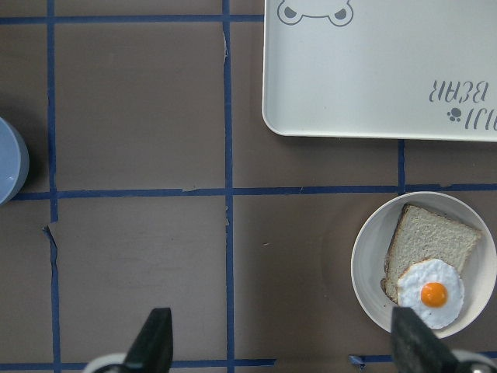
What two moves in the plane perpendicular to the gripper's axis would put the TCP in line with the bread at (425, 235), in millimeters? 221 mm right / 40 mm down
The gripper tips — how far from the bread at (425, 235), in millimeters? 389 mm
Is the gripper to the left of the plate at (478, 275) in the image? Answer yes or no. Yes
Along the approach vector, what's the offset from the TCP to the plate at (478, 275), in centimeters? 31.9 cm
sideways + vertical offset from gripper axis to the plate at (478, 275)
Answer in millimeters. 298 mm right / 96 mm down
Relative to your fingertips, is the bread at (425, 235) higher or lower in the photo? Higher
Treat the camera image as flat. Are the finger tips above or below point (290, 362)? Above
